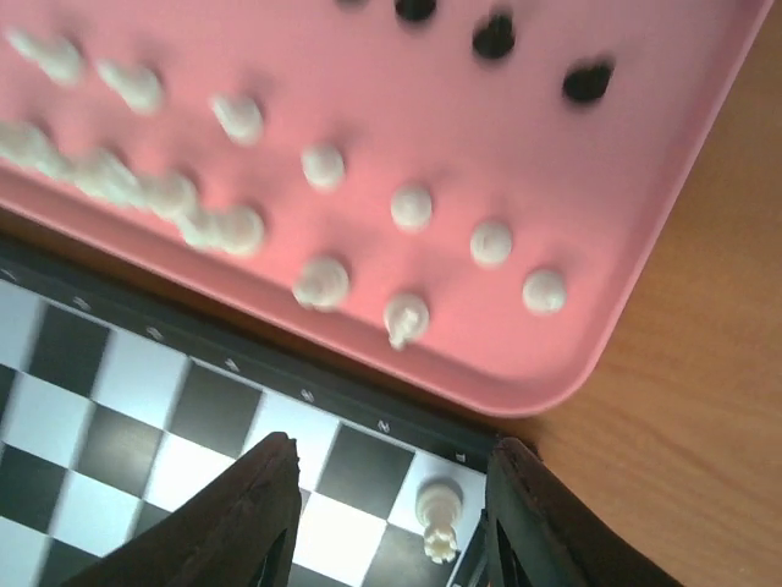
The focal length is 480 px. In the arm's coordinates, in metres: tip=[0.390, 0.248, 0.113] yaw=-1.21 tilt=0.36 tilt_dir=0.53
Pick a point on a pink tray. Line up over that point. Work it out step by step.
Pink tray: pixel (584, 180)
Spot straight below the gripper: (413, 357)
Offset right in the picture: about 0.064 m
Offset up in the picture: about 0.068 m
Picture right, in the arm's axes = (cos(yaw), sin(yaw)) = (cos(-1.21), sin(-1.21)) = (0.353, -0.936)
Picture up, in the arm's axes = (-sin(yaw), cos(yaw)) = (0.936, 0.353)
Move = offset right * picture right + offset up * picture up = 0.064 * (0.353, -0.936) + 0.068 * (0.936, 0.353) = (0.086, -0.036) m
New position = tip + move = (0.390, 0.248) + (0.086, -0.036) = (0.476, 0.212) m
Length of the move = sqrt(0.086^2 + (-0.036)^2) = 0.093 m
Already lined up (within 0.02 m)? 0.093 >= 0.02, so no
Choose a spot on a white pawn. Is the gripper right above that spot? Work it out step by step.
White pawn: pixel (58, 58)
Spot straight below the gripper: (413, 357)
Offset right in the picture: about -0.138 m
Offset up in the picture: about 0.115 m
Picture right, in the arm's axes = (cos(yaw), sin(yaw)) = (cos(-1.21), sin(-1.21)) = (0.353, -0.936)
Picture up, in the arm's axes = (-sin(yaw), cos(yaw)) = (0.936, 0.353)
Move = offset right * picture right + offset up * picture up = -0.138 * (0.353, -0.936) + 0.115 * (0.936, 0.353) = (0.059, 0.170) m
New position = tip + move = (0.390, 0.248) + (0.059, 0.170) = (0.449, 0.418) m
Length of the move = sqrt(0.059^2 + 0.170^2) = 0.180 m
Lined up (within 0.02 m)? 0.180 >= 0.02, so no
